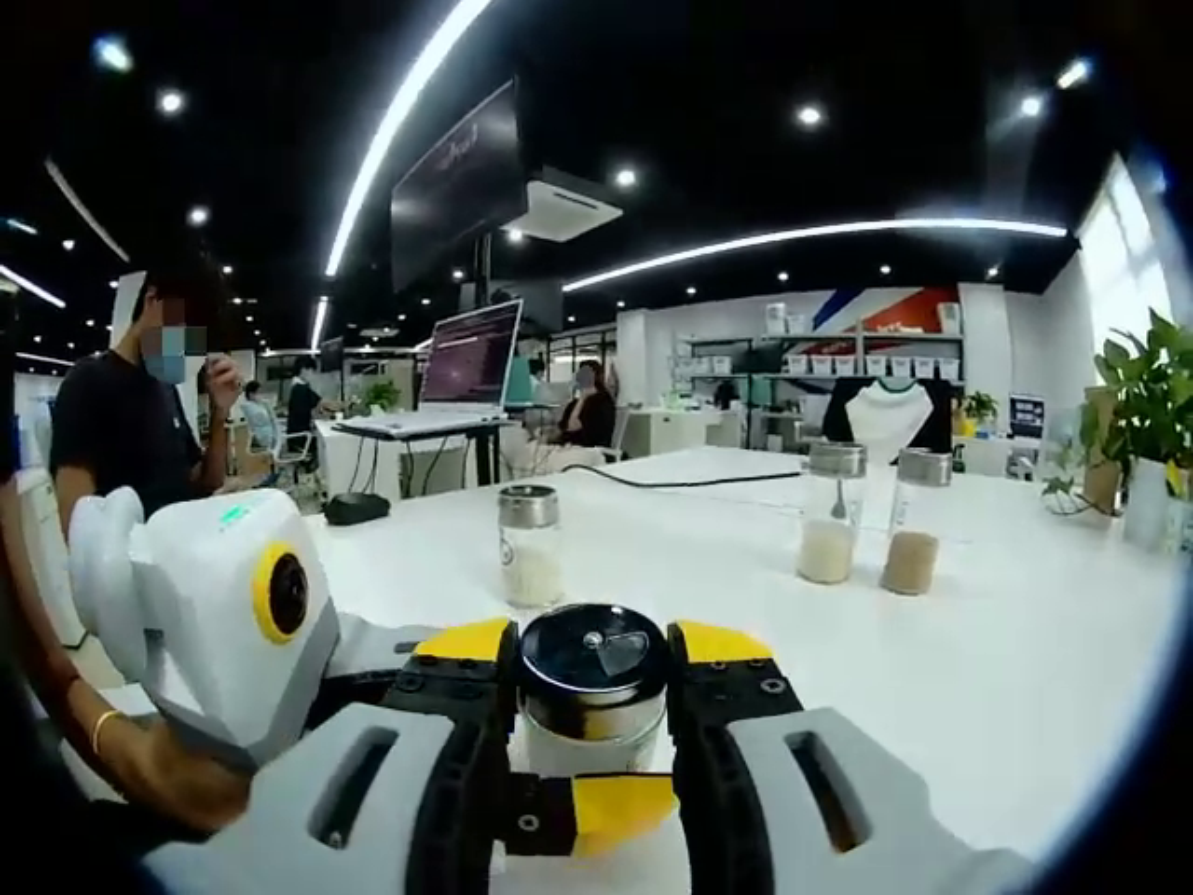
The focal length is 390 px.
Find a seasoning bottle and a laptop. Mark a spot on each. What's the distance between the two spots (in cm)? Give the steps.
Seasoning bottle: pixel (528, 508), depth ≈ 27.4 cm
Laptop: pixel (466, 373), depth ≈ 84.2 cm
Offset in the image plane ≈ 31.4 cm
Depth offset = 84.2 − 27.4 = 56.8 cm
Straight-line distance = √(offset in the image plane² + depth offset²) = √(31.4² + 56.8²) = 64.9 cm
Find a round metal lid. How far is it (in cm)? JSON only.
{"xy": [586, 651], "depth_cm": 10.0}
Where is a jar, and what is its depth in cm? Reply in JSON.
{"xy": [834, 483], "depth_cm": 28.3}
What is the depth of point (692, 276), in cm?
529.9
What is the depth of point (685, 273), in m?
5.222
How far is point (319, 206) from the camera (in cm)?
247.6
